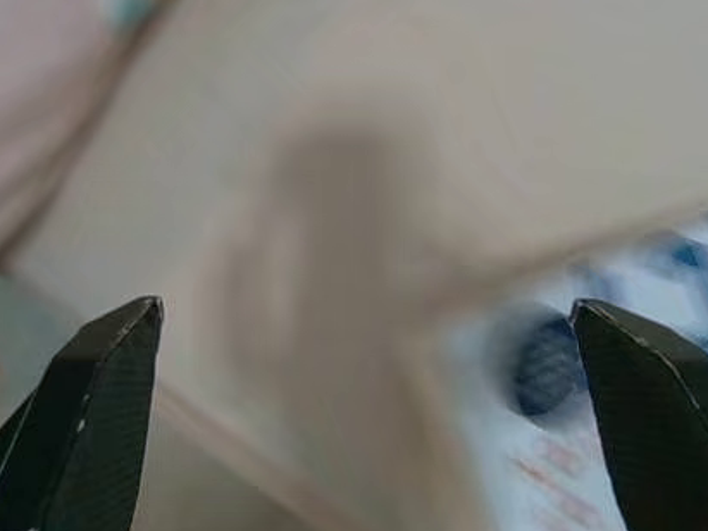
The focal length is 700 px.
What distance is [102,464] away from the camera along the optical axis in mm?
81

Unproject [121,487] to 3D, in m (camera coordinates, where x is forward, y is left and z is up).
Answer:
(0.088, 0.029, -0.028)

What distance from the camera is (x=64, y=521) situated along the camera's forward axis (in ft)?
0.23

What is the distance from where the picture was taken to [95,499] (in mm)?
78

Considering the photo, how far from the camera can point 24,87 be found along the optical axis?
0.806 ft

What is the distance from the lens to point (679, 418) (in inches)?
3.40

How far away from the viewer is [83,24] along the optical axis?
0.25m

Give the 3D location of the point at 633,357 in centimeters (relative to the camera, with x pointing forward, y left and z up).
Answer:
(9.3, -3.6, -1.2)

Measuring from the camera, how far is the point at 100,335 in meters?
0.09

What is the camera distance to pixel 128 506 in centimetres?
9.0

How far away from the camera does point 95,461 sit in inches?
3.09

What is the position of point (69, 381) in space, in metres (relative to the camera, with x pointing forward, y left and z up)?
(0.081, 0.034, -0.014)
